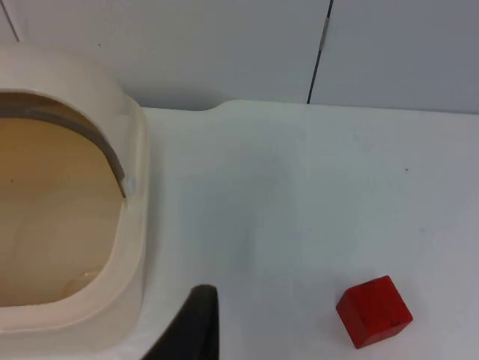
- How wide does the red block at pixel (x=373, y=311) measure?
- Around 6.9 cm.
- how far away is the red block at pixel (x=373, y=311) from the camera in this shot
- Around 44.9 cm.
